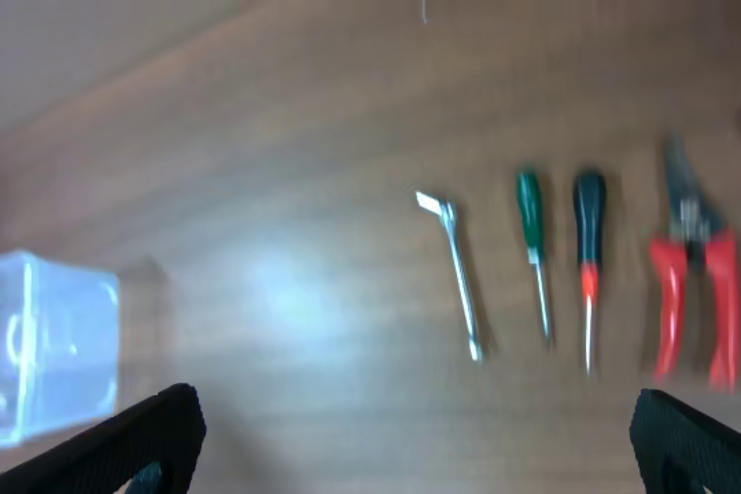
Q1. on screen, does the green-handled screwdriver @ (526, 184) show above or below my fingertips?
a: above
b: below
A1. a: above

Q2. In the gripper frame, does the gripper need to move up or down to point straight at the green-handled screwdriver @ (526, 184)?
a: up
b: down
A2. b: down

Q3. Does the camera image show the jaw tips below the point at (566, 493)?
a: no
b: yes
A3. a: no

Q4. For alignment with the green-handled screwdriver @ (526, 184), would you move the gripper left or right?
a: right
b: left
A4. a: right

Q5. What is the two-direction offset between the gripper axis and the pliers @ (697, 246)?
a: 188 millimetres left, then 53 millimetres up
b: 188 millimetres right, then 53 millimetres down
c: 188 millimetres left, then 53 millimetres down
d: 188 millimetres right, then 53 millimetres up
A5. b: 188 millimetres right, then 53 millimetres down

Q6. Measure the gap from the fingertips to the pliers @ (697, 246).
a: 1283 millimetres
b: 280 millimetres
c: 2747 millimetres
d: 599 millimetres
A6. b: 280 millimetres

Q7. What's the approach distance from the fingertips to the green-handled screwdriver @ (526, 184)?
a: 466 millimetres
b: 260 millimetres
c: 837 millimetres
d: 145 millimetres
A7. b: 260 millimetres

